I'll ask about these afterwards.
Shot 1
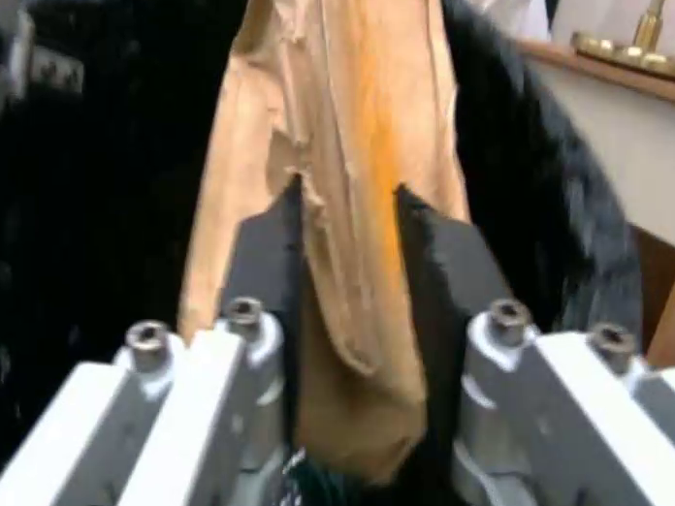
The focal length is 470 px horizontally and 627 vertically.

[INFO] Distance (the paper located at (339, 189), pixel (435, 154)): 3.8 cm
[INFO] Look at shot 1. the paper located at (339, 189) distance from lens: 13.3 cm
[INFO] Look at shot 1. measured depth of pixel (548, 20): 116.9 cm
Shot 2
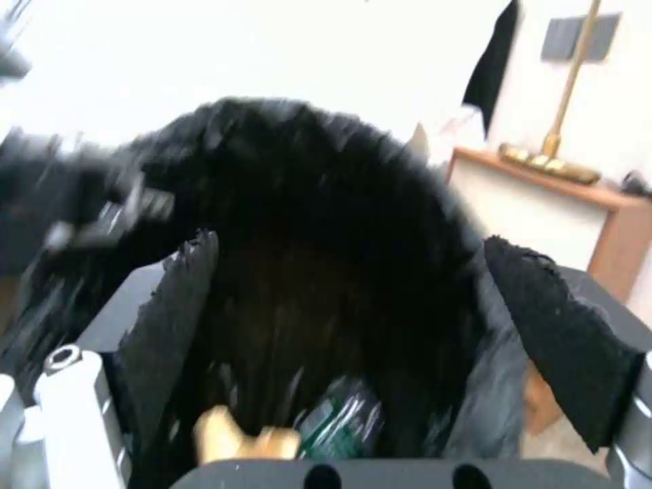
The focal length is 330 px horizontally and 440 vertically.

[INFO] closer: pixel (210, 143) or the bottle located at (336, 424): pixel (210, 143)
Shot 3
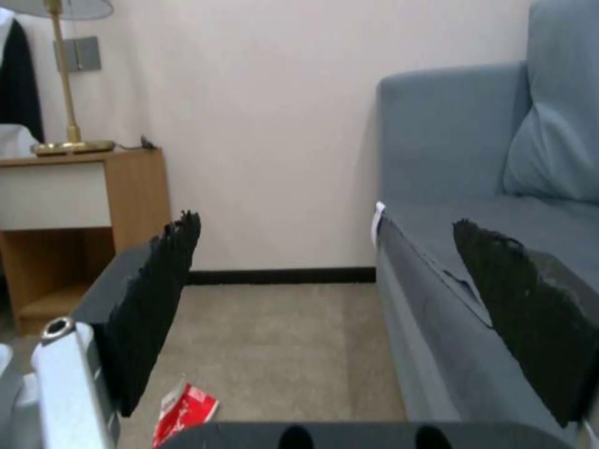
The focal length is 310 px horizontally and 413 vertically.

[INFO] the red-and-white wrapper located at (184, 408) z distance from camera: 66.1 cm
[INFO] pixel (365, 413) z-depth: 68.6 cm
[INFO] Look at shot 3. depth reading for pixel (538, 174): 78.5 cm
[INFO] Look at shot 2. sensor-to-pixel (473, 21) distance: 109.0 cm
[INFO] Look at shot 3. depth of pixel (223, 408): 70.9 cm
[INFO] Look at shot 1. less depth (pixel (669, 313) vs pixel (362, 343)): pixel (362, 343)
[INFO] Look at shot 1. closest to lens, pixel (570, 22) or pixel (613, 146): pixel (613, 146)
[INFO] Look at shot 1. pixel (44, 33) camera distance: 18.8 cm
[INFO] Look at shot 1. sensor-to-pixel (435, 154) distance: 15.3 cm
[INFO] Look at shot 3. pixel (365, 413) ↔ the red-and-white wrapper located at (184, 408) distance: 40.1 cm
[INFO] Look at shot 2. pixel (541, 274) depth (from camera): 9.6 cm
